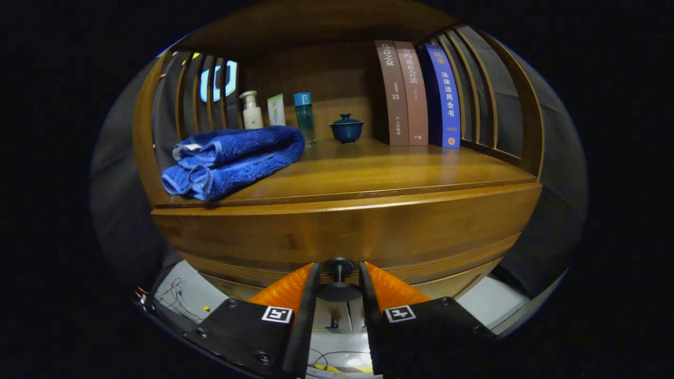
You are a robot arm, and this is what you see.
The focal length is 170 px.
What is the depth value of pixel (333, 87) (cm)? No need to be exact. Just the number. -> 36
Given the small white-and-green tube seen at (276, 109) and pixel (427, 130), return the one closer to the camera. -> pixel (427, 130)
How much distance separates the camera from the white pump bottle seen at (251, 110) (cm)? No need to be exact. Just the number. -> 31
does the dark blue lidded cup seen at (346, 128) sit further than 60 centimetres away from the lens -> no
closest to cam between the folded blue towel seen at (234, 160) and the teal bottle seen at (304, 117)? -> folded blue towel
